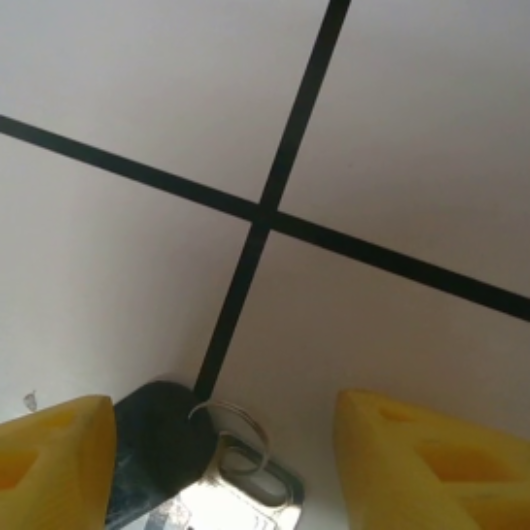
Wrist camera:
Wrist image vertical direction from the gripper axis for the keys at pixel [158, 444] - down
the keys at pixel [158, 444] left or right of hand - left
